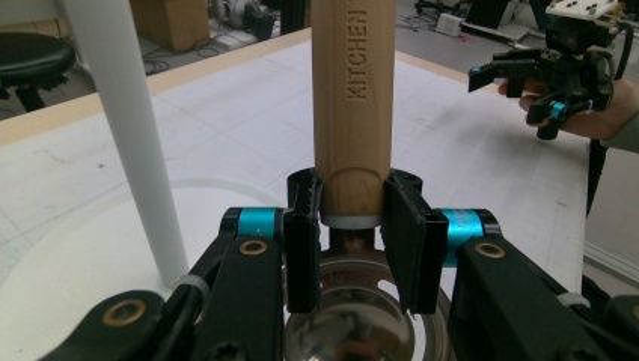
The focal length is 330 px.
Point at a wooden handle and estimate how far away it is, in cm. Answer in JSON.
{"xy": [353, 23], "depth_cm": 8.6}
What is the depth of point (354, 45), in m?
0.087
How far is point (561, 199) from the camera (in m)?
0.361
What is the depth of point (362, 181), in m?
0.095
